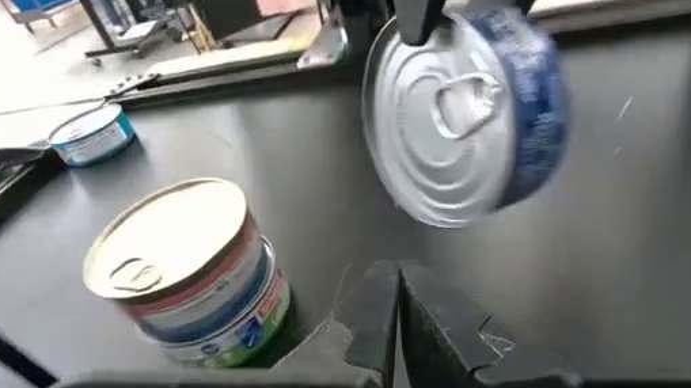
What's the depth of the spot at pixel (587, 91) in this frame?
About 368 mm
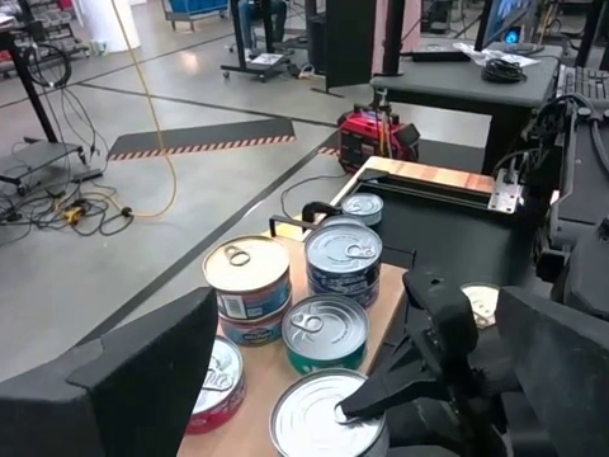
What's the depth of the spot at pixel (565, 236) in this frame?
About 313 mm
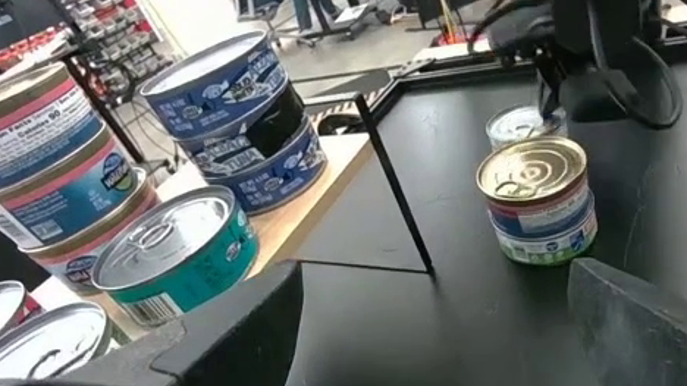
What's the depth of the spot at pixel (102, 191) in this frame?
About 297 mm
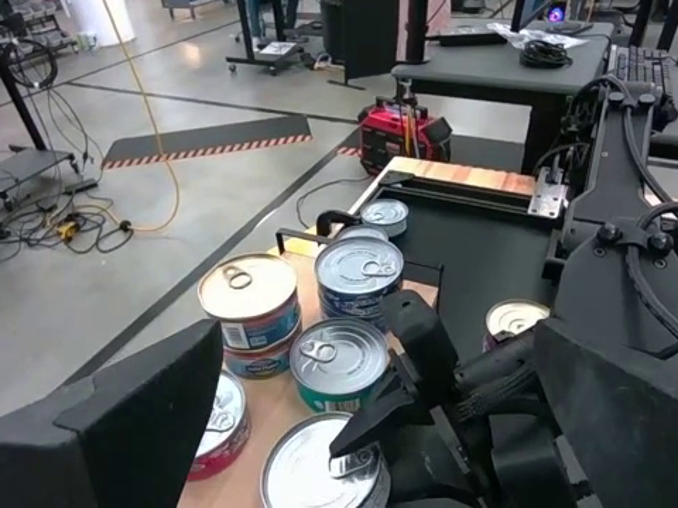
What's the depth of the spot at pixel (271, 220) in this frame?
About 2476 mm
